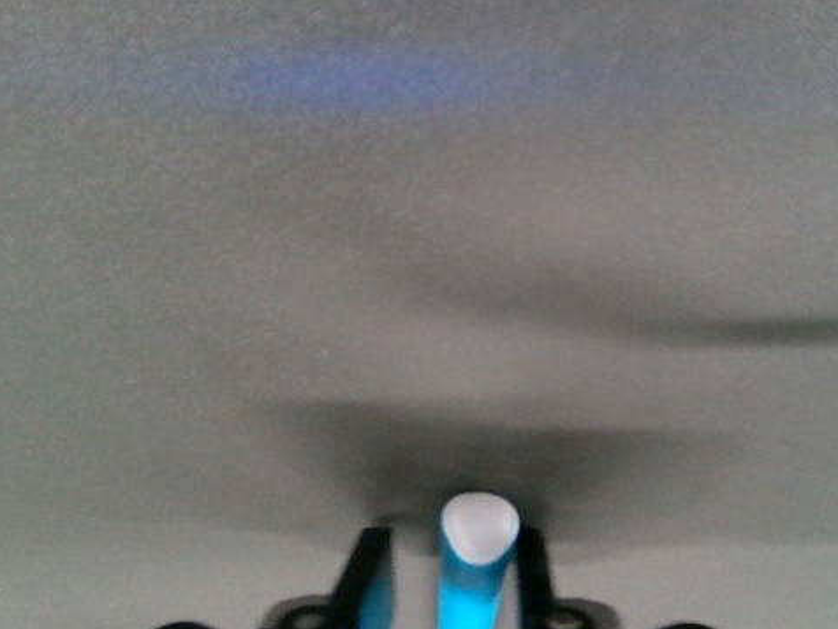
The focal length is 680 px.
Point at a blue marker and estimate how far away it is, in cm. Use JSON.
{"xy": [472, 610], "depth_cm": 15.1}
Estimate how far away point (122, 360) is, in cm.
10.8
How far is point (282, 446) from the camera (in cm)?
12.6
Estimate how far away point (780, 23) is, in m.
0.062
